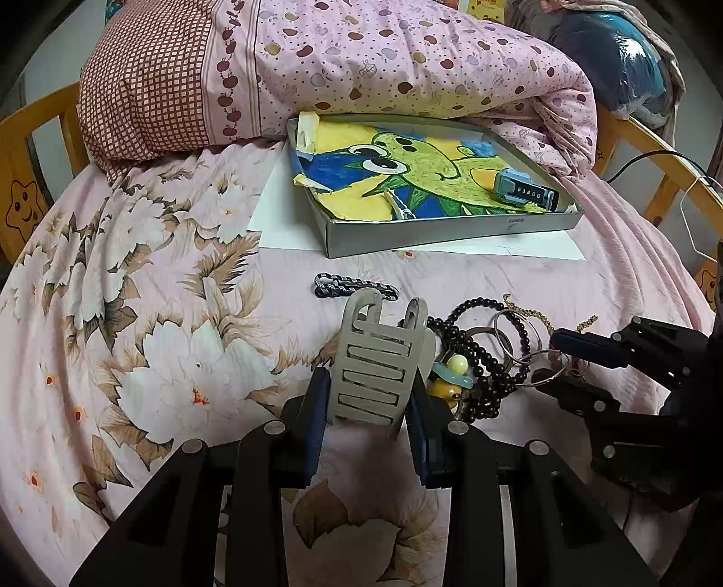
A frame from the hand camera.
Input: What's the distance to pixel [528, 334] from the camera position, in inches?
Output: 7.2
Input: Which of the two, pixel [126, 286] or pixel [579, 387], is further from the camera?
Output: pixel [126, 286]
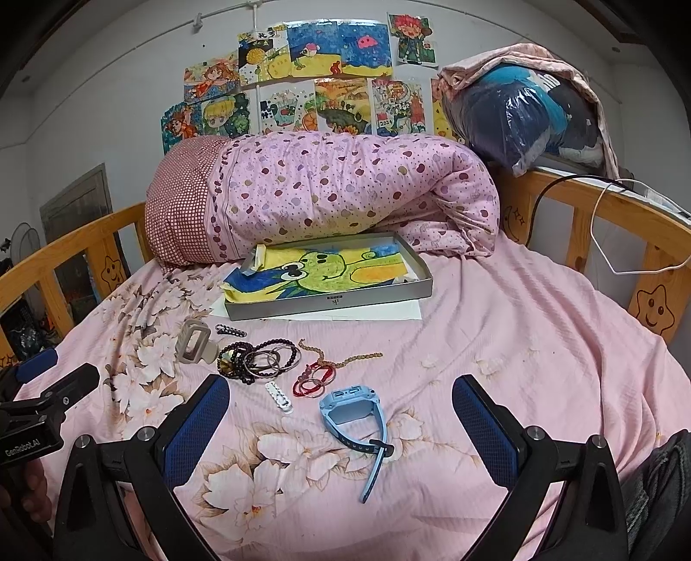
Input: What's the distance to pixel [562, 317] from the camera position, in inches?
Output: 11.5
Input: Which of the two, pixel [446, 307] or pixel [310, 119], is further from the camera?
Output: pixel [310, 119]
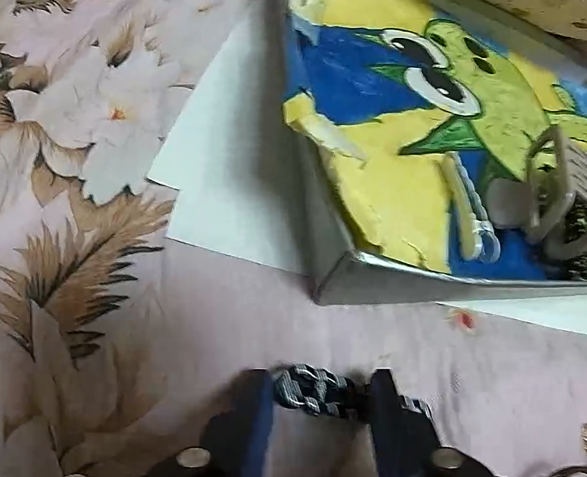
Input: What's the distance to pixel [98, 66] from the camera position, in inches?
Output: 6.4
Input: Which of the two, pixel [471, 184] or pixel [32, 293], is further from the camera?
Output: pixel [471, 184]
